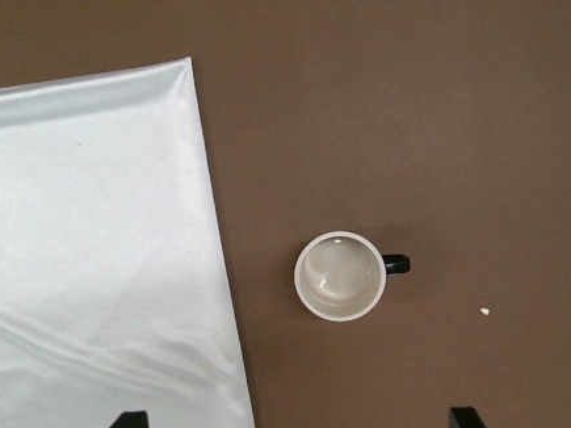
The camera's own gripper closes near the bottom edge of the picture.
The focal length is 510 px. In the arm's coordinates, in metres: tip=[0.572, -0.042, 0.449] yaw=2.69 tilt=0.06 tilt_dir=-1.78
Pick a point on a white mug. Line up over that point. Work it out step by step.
White mug: at (340, 277)
Going straight down, the gripper lands at: (327, 260)
Error right in the image ≈ 0.016 m
Error up in the image ≈ -0.021 m
Image right, in the arm's axes = (cos(yaw), sin(yaw)) = (cos(2.69), sin(2.69)) = (-0.900, 0.436)
Image up, in the arm's axes = (-sin(yaw), cos(yaw)) = (-0.436, -0.900)
Move = error right × image right + error up × image up = 0.016 × (-0.900, 0.436) + (-0.021) × (-0.436, -0.900) = (-0.005, 0.026) m
New position = tip + move = (0.572, -0.042) + (-0.005, 0.026) = (0.567, -0.016) m
Length of the move = √((-0.005)² + 0.026²) = 0.026 m
Lined up to begin with (within 0.02 m)? 0.026 ≥ 0.02, so no
